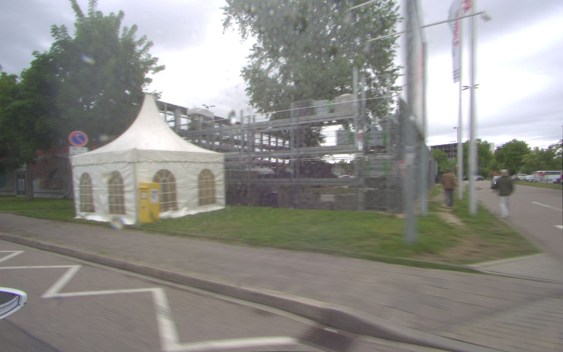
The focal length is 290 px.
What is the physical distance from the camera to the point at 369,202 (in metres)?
12.7

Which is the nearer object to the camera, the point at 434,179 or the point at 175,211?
the point at 175,211

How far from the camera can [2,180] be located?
2791cm

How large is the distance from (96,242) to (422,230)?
8039 mm

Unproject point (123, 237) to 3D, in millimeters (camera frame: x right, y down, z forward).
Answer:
(-4264, 1442, 7737)

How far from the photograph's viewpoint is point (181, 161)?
1059 centimetres

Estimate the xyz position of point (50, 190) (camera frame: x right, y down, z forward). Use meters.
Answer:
(-18.68, 0.70, 23.26)

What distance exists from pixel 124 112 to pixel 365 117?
468 inches

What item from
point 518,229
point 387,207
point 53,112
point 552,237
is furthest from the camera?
point 53,112

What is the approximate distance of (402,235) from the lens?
6.58 meters

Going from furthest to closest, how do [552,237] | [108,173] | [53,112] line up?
[53,112], [108,173], [552,237]

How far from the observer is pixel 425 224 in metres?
7.98

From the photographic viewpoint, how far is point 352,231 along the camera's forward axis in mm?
6995

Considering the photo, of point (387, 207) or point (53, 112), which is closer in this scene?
point (387, 207)

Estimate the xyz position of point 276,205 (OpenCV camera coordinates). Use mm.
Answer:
(-239, 1046, 13004)

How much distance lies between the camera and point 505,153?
52766 mm

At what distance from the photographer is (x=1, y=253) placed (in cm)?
647

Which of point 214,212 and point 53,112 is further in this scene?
point 53,112

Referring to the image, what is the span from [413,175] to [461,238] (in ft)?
7.69

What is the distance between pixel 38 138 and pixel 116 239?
10.2m

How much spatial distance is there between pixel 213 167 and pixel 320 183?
4.48 meters

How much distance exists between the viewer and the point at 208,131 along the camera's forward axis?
14.4 metres

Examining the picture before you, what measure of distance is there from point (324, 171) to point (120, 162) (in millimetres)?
7269
